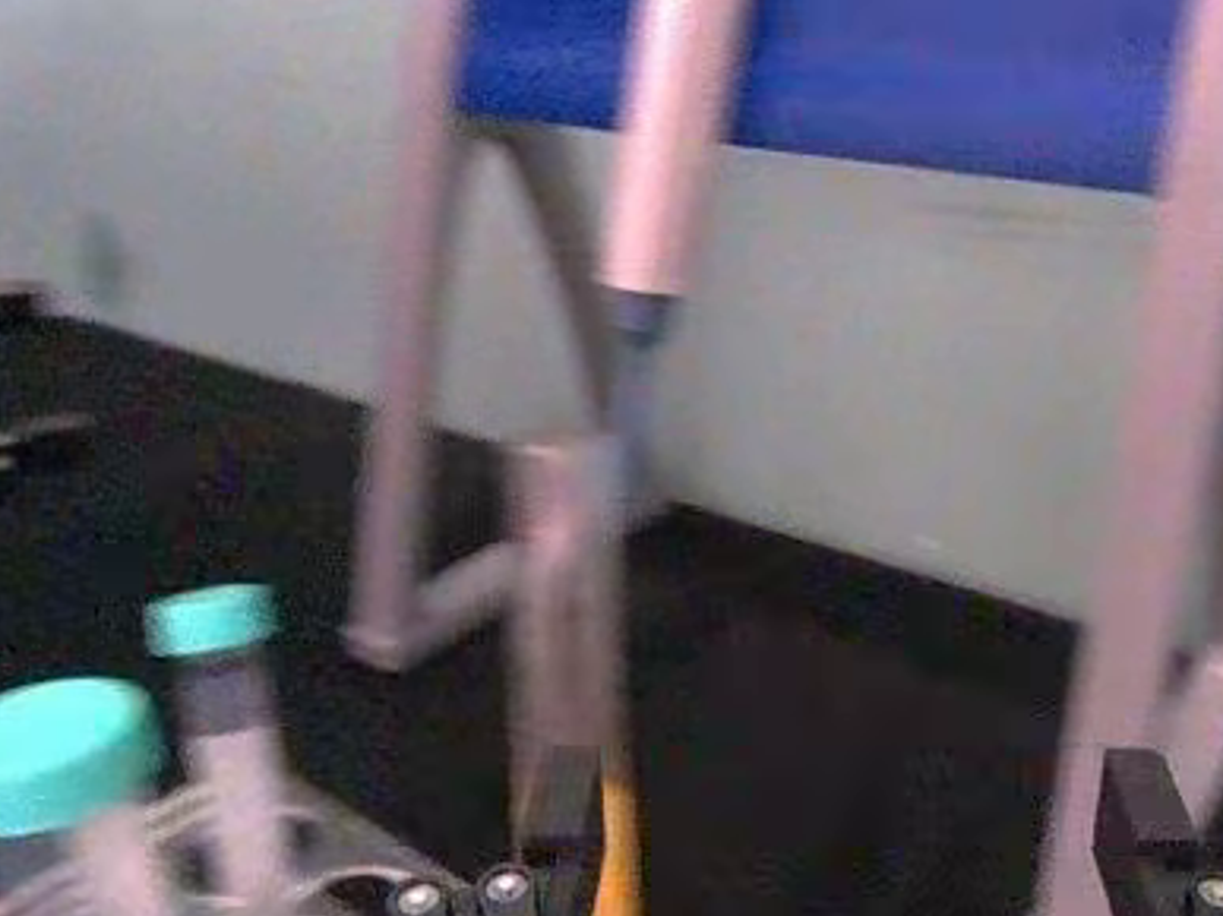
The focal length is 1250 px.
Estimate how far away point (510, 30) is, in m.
0.421
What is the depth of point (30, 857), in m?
0.230
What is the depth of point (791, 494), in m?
0.571
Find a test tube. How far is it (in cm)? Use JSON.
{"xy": [210, 630], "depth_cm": 27.3}
